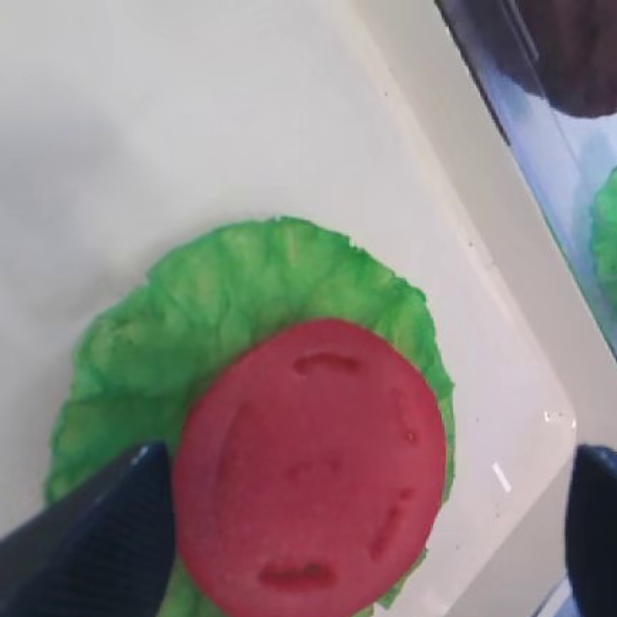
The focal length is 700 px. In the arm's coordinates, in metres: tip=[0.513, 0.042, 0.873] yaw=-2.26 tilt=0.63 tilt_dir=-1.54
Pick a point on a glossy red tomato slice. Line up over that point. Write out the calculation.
Glossy red tomato slice: at (312, 462)
Where the gripper would land: (260, 432)
Error right in the picture ≈ 0.013 m
Error up in the picture ≈ -0.008 m
Picture right, in the arm's axes = (cos(yaw), sin(yaw)) = (cos(-2.26), sin(-2.26)) = (-0.636, -0.772)
Picture up, in the arm's axes = (-sin(yaw), cos(yaw)) = (0.772, -0.636)
Move = error right × picture right + error up × picture up = 0.013 × (-0.636, -0.772) + (-0.008) × (0.772, -0.636) = (-0.014, -0.005) m
Goal = tip + move = (0.513, 0.042) + (-0.014, -0.005) = (0.499, 0.037) m
Length of the move = √((-0.014)² + (-0.005)²) = 0.015 m
Already lined up (within 0.02 m)? 0.015 < 0.02, so yes
